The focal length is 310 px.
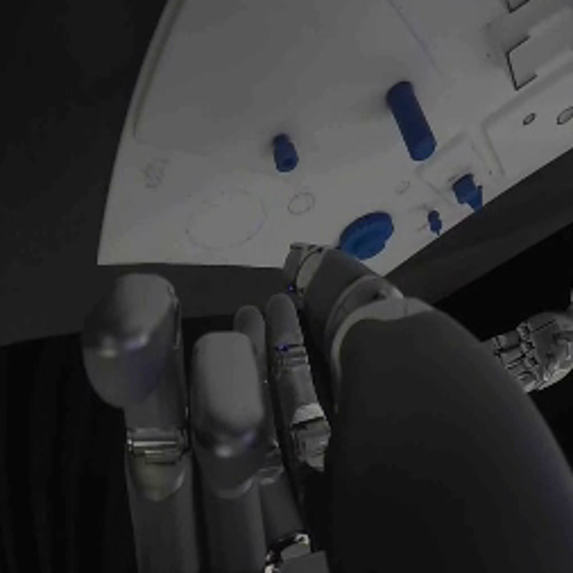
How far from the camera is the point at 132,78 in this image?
13.1 centimetres

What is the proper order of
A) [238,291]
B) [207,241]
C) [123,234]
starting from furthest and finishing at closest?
[238,291] > [207,241] > [123,234]

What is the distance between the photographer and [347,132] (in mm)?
181

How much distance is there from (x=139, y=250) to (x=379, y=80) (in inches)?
7.28

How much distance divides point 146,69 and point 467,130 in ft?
0.747

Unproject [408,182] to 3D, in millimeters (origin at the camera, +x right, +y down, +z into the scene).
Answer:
(108, -81, 265)

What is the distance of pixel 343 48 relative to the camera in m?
0.134

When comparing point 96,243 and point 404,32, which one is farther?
point 96,243

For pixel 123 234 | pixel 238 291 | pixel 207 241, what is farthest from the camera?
pixel 238 291

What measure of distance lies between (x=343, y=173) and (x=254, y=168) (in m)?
0.077

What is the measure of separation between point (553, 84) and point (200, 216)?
0.932ft

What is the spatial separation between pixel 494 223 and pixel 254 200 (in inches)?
15.18

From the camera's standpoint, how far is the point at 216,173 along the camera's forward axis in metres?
0.195

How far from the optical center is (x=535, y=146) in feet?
0.780

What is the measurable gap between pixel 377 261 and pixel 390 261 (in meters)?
0.027

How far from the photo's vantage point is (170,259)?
0.817 ft

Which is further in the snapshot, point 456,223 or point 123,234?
point 456,223

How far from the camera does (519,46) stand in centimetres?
12.7

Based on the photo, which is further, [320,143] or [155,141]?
[320,143]

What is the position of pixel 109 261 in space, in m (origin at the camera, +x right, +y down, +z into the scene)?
(-0.134, -0.020, 0.220)

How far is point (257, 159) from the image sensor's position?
7.08 inches

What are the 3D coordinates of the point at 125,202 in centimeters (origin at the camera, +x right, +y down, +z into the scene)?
(-10.2, -4.5, 18.5)

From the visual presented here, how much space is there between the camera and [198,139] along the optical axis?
0.154 metres
